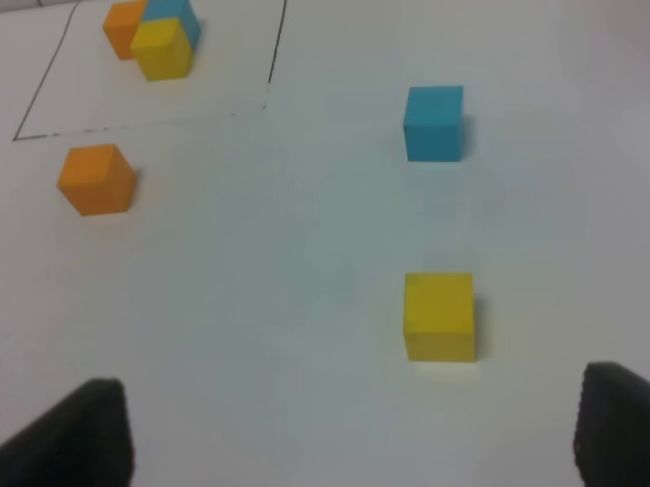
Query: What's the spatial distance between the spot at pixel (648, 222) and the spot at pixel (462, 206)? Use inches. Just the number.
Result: 4.6
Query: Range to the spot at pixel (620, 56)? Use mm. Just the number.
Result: 495
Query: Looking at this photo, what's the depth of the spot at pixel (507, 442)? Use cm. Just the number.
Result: 33.7
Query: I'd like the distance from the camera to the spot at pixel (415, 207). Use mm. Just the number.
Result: 448
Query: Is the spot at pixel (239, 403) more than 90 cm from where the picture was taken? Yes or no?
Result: No.
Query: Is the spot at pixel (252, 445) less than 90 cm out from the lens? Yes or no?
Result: Yes.
